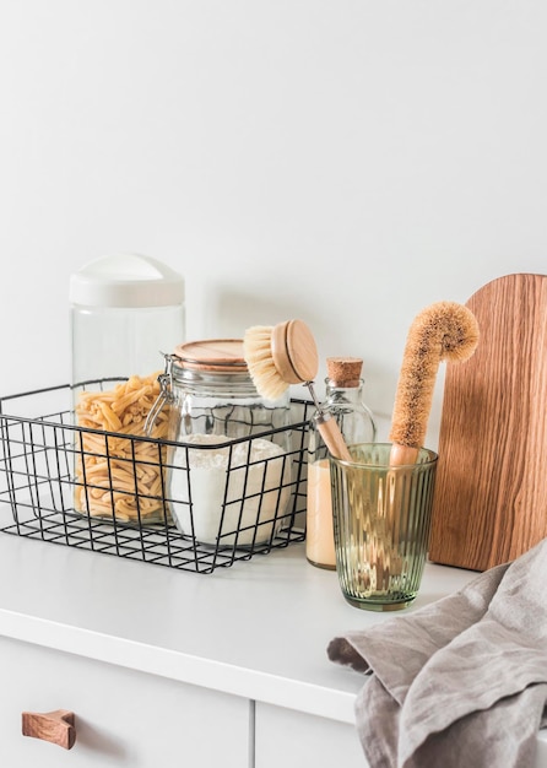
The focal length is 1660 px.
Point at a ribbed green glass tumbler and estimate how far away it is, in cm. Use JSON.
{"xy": [382, 525], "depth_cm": 126.8}
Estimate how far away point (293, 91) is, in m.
1.47
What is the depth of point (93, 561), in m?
1.39
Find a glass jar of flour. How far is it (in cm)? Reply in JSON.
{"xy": [225, 447], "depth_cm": 133.3}
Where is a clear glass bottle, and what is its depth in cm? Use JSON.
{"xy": [318, 453], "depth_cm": 138.0}
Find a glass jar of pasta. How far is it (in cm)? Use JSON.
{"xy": [122, 384], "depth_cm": 148.5}
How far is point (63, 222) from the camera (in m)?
1.64
